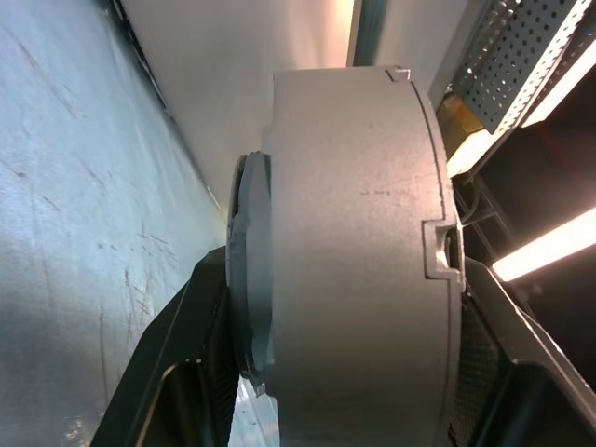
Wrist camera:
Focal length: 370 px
[request] How far off is point <342, 132> from whoever took this picture?
[a] 71 millimeters [b] 329 millimeters [c] 197 millimeters [d] 118 millimeters
[reply] [a] 71 millimeters
[request] Point <437, 386>: less than 200 millimeters from camera?
[a] No [b] Yes
[reply] [b] Yes
[request] what is distance of point <361, 201> to the camera
[a] 65 millimeters [b] 32 millimeters
[reply] [a] 65 millimeters
[request] What distance is there between point <61, 105> and point <444, 285>?
[a] 347 millimeters [b] 219 millimeters [c] 138 millimeters
[reply] [b] 219 millimeters
[request] Along the viewing direction, how far away is point <444, 285>?
[a] 41 millimeters [b] 63 millimeters
[reply] [b] 63 millimeters
